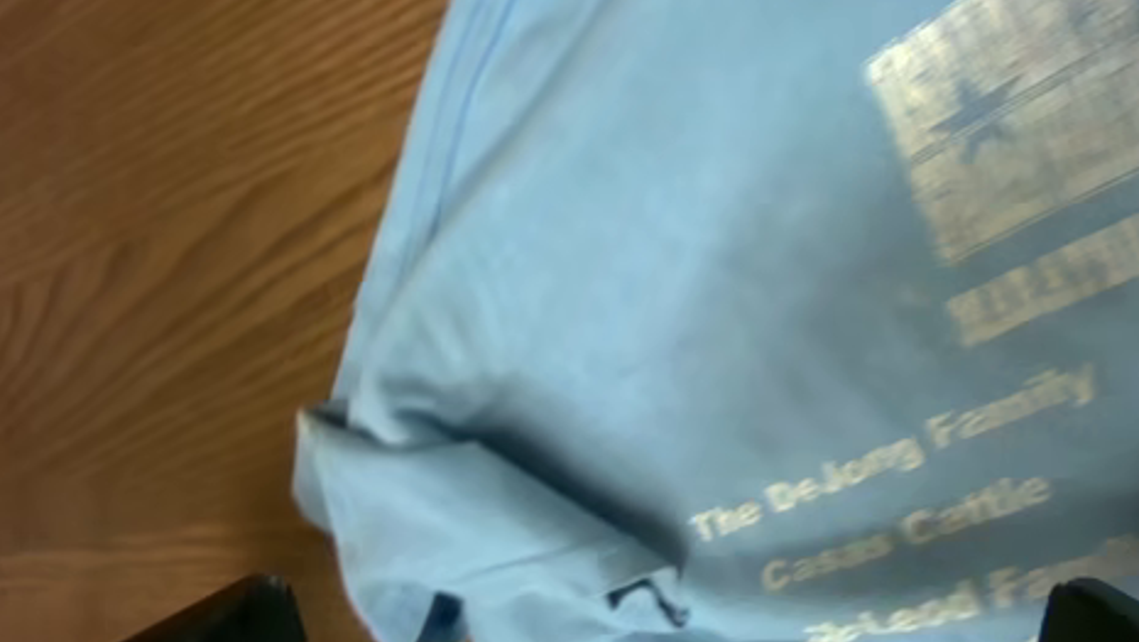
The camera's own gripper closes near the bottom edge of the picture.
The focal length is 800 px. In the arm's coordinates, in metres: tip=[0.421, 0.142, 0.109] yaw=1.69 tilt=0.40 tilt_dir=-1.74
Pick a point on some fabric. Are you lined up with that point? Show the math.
Fabric: at (907, 307)
Where the gripper would land: (848, 333)
Error right in the image ≈ 0.014 m
Error up in the image ≈ 0.007 m
Image right, in the arm's axes = (cos(yaw), sin(yaw)) = (cos(1.69), sin(1.69)) = (-0.119, 0.993)
Image up, in the arm's axes = (-sin(yaw), cos(yaw)) = (-0.993, -0.119)
Move = error right × image right + error up × image up = 0.014 × (-0.119, 0.993) + 0.007 × (-0.993, -0.119) = (-0.009, 0.013) m
Target = tip + move = (0.421, 0.142) + (-0.009, 0.013) = (0.412, 0.155) m
Distance to move = √((-0.009)² + 0.013²) = 0.016 m
Lined up (within 0.02 m)? 0.016 < 0.02, so yes
